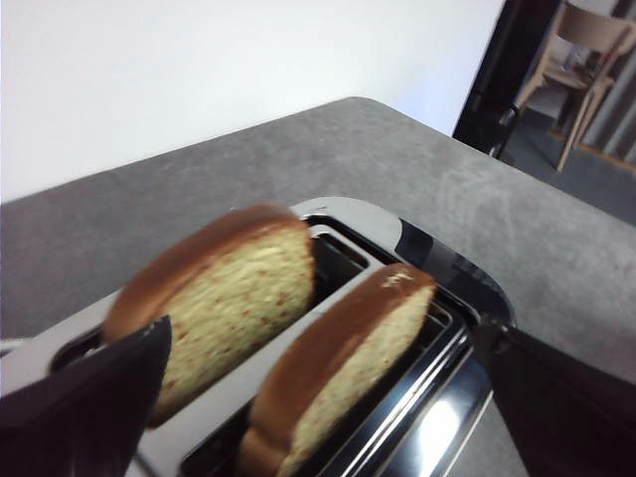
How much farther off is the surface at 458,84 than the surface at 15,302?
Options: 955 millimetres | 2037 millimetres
955 millimetres
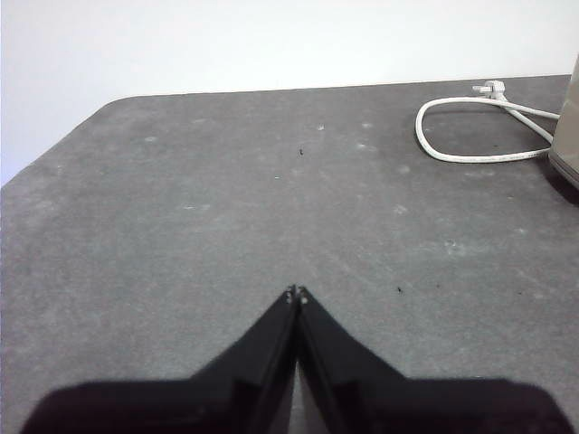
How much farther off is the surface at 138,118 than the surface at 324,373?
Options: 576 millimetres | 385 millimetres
576 millimetres
